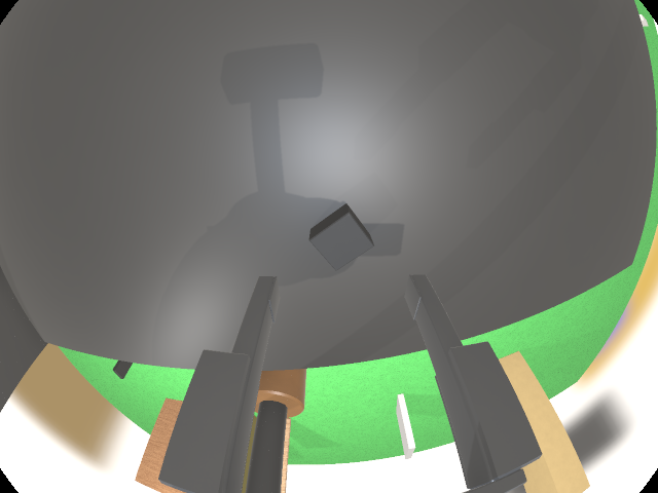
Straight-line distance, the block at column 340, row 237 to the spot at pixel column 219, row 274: 124 millimeters.
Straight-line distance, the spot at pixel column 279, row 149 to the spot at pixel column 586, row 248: 411 millimeters.
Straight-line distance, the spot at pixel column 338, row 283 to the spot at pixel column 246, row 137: 148 millimeters.
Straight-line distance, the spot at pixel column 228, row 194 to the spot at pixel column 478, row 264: 241 millimeters.
